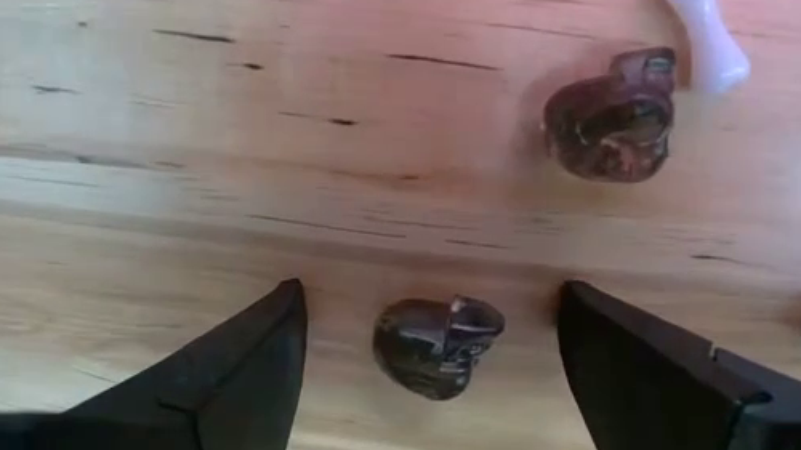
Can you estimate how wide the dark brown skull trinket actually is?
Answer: 2.0 cm
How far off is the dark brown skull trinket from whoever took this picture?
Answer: 10.1 cm
